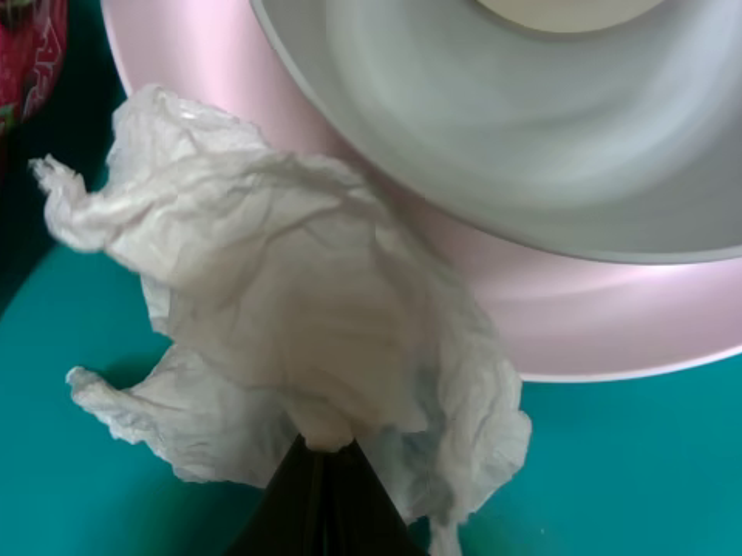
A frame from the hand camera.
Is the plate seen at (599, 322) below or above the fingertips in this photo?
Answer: above
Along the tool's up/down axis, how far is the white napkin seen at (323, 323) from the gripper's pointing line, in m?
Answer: up: 0.019 m
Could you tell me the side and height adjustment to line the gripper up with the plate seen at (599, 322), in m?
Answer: right: 0.057 m, then up: 0.019 m
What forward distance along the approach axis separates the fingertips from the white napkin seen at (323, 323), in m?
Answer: approximately 0.018 m
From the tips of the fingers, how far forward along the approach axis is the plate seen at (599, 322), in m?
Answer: approximately 0.019 m
